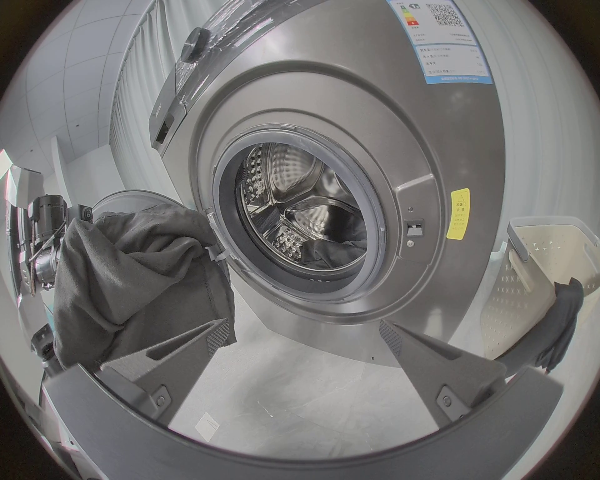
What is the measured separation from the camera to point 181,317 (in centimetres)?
13.9

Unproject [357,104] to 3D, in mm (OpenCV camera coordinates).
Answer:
(54, -131, 124)

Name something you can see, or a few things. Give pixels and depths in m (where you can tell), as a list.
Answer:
- drum (294, 207): 0.598 m
- basket (531, 274)

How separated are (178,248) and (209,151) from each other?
8.05 inches

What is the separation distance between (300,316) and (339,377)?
9.91 inches

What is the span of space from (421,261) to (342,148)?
168 mm

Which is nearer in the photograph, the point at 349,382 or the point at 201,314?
the point at 201,314

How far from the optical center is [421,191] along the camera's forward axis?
0.14 m

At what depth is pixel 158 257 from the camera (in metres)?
0.12

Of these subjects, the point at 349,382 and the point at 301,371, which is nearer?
the point at 349,382

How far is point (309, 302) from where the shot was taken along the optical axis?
36.3cm

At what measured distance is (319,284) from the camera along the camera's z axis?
0.35 metres

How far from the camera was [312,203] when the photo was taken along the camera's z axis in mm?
539

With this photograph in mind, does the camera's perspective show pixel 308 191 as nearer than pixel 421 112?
No

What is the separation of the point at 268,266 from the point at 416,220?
0.34 meters

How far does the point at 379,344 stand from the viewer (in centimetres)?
32.8

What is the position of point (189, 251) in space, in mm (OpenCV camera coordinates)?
(-119, 12, 152)

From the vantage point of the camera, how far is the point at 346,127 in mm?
144
